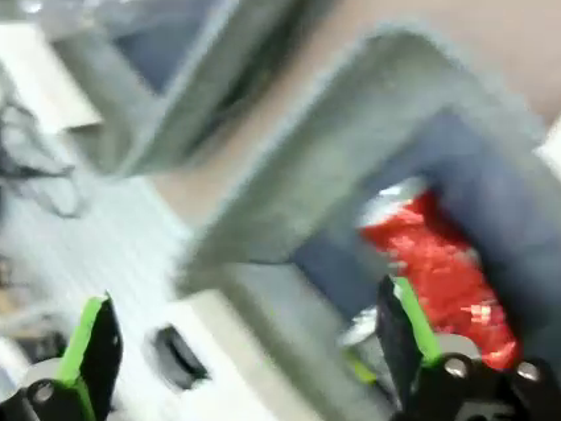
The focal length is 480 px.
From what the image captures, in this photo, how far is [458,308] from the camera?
0.263 m

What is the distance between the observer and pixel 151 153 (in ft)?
0.969

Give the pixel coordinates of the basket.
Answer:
(361, 86)

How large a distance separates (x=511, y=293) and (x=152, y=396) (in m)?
0.603

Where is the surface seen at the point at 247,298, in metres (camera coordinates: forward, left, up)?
(0.341, 0.023, -0.064)

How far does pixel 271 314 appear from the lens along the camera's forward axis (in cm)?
34.2

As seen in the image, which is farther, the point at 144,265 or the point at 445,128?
the point at 144,265

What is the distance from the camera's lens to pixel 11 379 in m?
0.727

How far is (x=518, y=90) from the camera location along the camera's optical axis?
0.260 m

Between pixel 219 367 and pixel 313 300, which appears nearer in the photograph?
pixel 219 367

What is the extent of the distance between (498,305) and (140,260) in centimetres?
50.1

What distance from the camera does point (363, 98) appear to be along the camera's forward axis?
26.9cm

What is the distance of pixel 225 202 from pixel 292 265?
4.31 inches

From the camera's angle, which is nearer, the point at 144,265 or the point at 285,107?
the point at 285,107

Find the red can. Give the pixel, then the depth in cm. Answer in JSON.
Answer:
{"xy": [446, 277], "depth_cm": 26.3}

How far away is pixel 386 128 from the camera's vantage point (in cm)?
28.3

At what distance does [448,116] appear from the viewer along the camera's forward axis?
27.5 centimetres

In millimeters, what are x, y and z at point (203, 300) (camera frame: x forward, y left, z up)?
(303, 48, -58)

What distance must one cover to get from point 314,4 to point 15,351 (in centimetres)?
75.9
